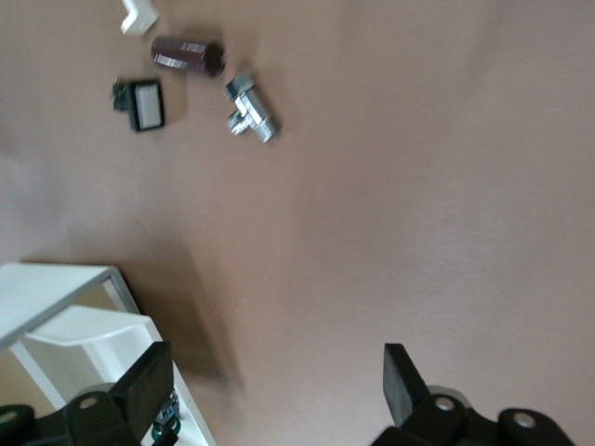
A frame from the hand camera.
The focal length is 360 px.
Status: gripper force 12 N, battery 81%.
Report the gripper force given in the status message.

12 N

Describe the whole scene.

A few small parts, including a metal fitting, lie on a plain pinkish-brown surface near the top left. A white open box-like container sits at the lower left, and black gripper parts show along the bottom edge. The right side of the surface is mostly empty.

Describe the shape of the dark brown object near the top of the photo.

It is a short cylinder, like a piece of tube.

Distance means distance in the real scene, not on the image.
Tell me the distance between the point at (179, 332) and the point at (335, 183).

Looks like 0.380 metres.

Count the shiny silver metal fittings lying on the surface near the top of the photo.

There is one shiny metal fitting.

